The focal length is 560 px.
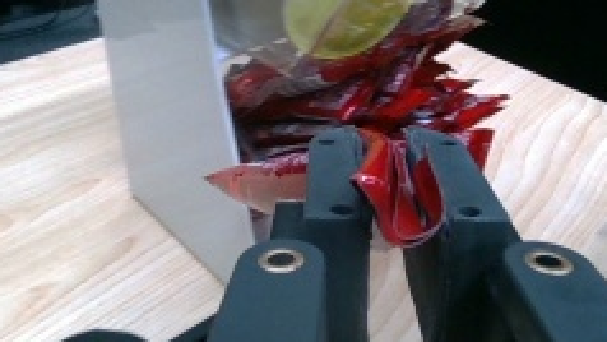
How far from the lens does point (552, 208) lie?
1.136 feet

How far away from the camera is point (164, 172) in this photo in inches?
11.10

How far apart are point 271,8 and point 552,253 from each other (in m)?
0.135

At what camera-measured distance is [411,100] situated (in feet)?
0.753

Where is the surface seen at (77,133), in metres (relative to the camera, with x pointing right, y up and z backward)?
(-0.152, 0.025, -0.378)

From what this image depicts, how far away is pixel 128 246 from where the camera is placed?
0.302 metres

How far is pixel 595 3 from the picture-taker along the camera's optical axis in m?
0.769

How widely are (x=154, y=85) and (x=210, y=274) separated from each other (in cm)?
10.1

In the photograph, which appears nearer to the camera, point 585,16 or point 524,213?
point 524,213

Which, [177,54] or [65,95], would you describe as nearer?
[177,54]

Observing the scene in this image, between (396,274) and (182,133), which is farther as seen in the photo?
(396,274)

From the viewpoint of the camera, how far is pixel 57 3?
2056 mm

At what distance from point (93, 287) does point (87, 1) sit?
2060 mm

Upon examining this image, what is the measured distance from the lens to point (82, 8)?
6.683ft

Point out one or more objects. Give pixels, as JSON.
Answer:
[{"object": "red sachet", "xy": [394, 185]}]

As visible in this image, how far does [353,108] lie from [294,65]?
3.6 centimetres

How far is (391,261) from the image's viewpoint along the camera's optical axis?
0.997 ft

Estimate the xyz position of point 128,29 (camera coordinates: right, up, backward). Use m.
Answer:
(-0.078, 0.064, -0.248)
